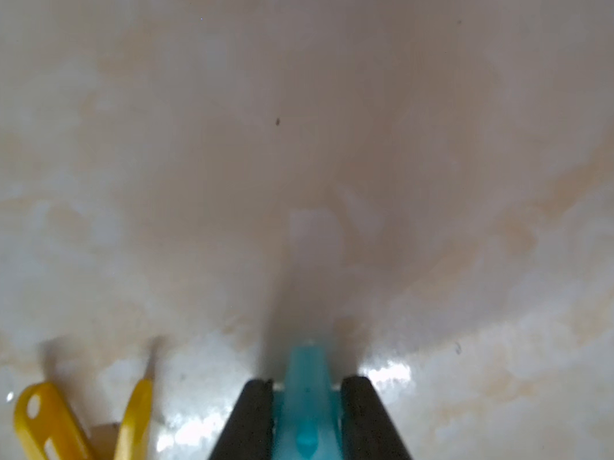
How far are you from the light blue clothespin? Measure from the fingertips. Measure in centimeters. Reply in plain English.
Measured from the fingertips, the light blue clothespin is 1.3 cm away.
